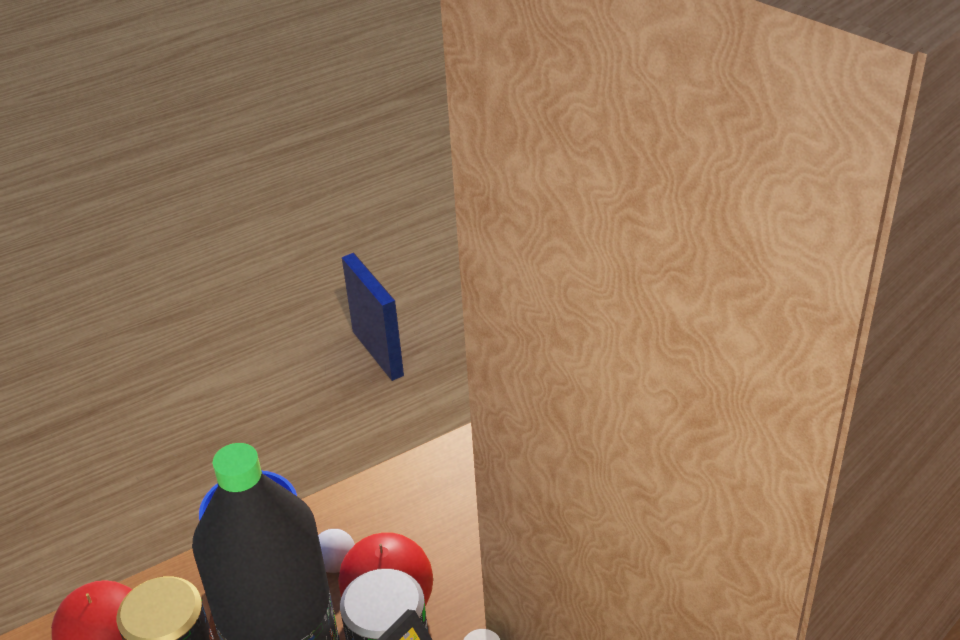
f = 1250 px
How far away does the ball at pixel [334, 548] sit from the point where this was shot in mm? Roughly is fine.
about 1126 mm
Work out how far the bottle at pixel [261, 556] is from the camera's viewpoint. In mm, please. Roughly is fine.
about 853 mm
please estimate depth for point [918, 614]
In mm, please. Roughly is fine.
about 943 mm
